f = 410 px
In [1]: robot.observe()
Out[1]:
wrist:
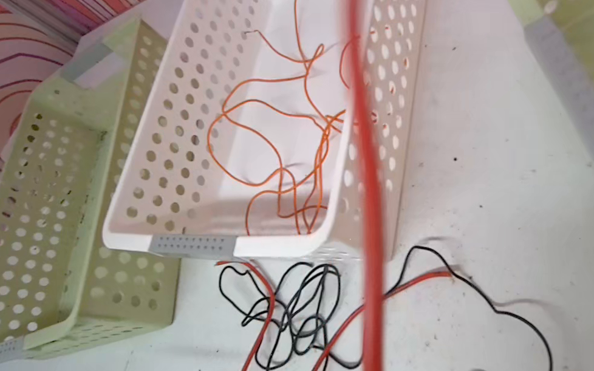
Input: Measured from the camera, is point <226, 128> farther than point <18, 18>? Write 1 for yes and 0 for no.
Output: 0
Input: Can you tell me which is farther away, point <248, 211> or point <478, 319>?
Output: Point <248, 211>, I'd say.
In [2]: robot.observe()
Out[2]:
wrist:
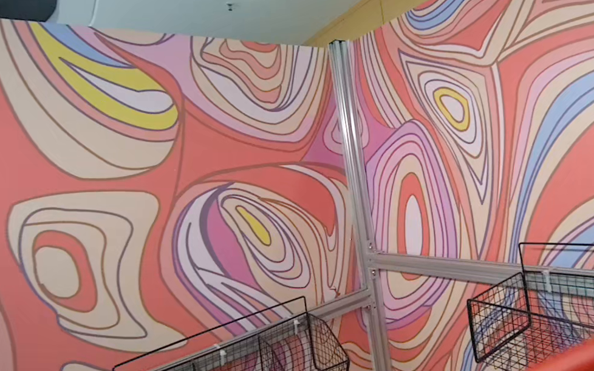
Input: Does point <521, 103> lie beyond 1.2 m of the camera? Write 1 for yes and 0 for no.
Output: 0
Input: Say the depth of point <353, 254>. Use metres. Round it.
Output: It's about 0.99 m away.
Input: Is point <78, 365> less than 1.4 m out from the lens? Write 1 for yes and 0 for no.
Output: 1
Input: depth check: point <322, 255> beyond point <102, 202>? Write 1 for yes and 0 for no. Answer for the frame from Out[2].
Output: 1
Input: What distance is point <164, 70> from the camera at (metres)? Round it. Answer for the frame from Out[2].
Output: 0.84 m from the camera.
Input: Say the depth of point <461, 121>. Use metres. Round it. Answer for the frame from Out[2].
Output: I'd estimate 0.73 m.
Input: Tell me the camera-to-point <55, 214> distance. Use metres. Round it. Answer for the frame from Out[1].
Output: The depth is 0.54 m.
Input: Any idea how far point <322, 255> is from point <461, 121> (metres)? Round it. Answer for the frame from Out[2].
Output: 0.42 m
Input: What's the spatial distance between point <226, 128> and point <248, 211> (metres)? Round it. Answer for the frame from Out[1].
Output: 0.09 m
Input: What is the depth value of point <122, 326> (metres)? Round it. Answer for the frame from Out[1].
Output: 0.36 m from the camera.
